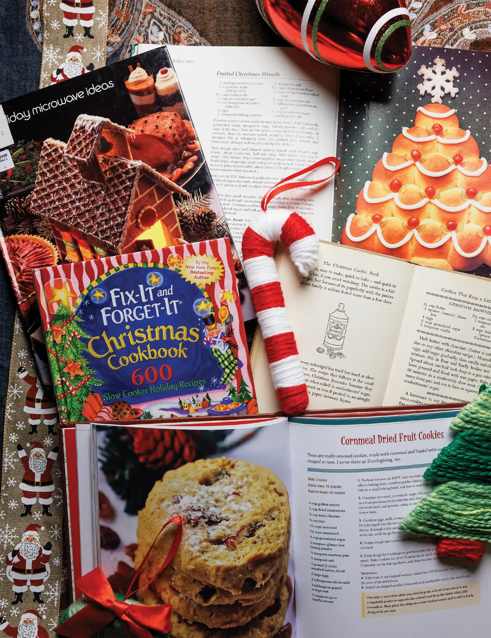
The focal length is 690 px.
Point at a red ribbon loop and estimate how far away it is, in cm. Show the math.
Pixel: (298, 184)
Opposite edges: (261, 201), (338, 159)
Size in pixels = sqrt((338 - 261)^2 + (201 - 159)^2) = 88 px
Physical size ≈ 9.9 cm
Distance from the camera = focal length * physical size / size in pixels = 690 * 9.9 / 88 = 77.6 cm
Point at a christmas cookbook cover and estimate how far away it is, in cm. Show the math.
Pixel: (147, 335)
Opposite edges: (44, 330), (245, 341)
Size in pixels = sqrt((245 - 44)^2 + (341 - 330)^2) = 201 px
Physical size ≈ 21.9 cm
Distance from the camera = focal length * physical size / size in pixels = 690 * 21.9 / 201 = 75.2 cm
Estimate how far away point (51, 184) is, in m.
0.775
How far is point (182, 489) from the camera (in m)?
0.688
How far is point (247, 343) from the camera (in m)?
0.776
